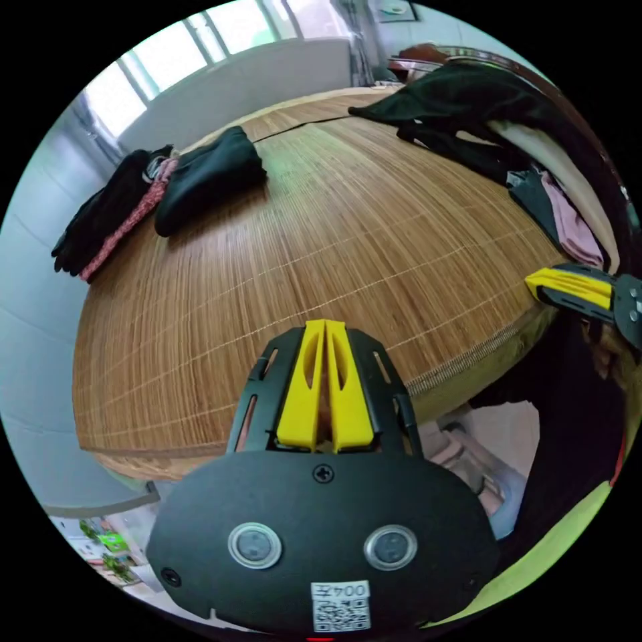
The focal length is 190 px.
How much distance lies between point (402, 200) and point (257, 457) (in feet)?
0.981

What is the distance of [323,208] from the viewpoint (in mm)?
229

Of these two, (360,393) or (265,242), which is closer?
(360,393)

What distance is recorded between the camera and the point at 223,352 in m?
0.193

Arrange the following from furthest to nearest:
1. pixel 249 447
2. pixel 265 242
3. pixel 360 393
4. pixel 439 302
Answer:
pixel 265 242 > pixel 439 302 > pixel 360 393 > pixel 249 447

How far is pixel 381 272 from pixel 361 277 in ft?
0.072

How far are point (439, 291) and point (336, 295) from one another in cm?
10.5

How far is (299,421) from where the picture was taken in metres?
0.066

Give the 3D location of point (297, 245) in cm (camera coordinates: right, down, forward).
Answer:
(-3.0, -9.9, 21.6)

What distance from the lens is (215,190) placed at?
26.1cm

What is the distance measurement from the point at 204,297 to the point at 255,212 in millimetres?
154

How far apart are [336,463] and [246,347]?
0.165 m

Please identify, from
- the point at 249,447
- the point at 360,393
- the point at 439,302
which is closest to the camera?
the point at 249,447

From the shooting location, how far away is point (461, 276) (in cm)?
16.7

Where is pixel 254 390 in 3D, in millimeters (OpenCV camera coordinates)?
(-30, 27, 76)

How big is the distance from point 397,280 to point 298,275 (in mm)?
106

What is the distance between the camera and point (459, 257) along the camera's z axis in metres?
0.174

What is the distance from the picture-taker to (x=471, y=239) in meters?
0.177

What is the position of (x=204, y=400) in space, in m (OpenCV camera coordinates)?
(-0.133, 0.082, 0.179)

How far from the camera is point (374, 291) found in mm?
181

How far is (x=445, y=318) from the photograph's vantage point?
0.158 meters

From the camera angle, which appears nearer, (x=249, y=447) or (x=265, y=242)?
(x=249, y=447)
